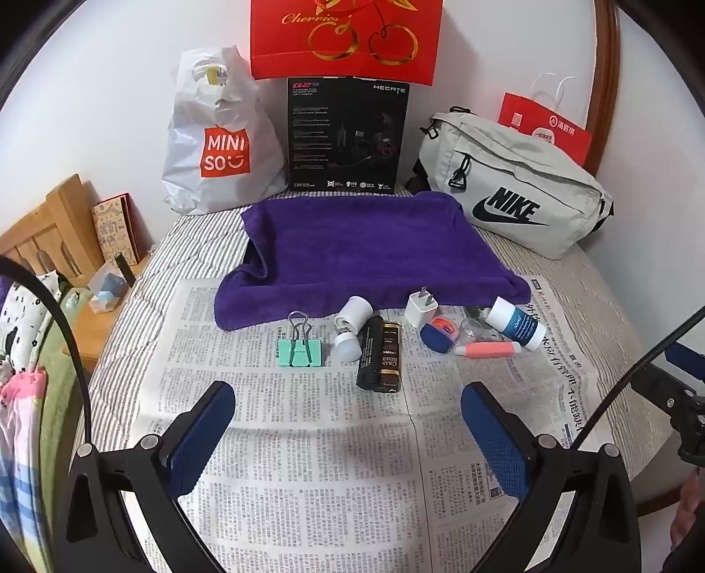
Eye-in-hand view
> Please report the distance between the lens and the white cylinder at pixel column 352, row 310. A rough figure will do. Spell it out.
twenty-seven centimetres
> what is the distance from camera to the black headset box at pixel column 347, row 132 minus the distance to the newspaper at pixel column 309, row 440
A rough figure will do. Spell it out.
twenty-one centimetres
> From the camera, how far is the surface at column 192, row 217? A rough figure will do. Spell it out.
forty-four centimetres
> The purple towel at pixel column 365, row 247 — depth? A rough figure will do. Spell it out.
thirty-eight centimetres
> is the surface at column 439, row 123 more distant from the lens than the green binder clip at pixel column 300, row 348
Reply YES or NO.
YES
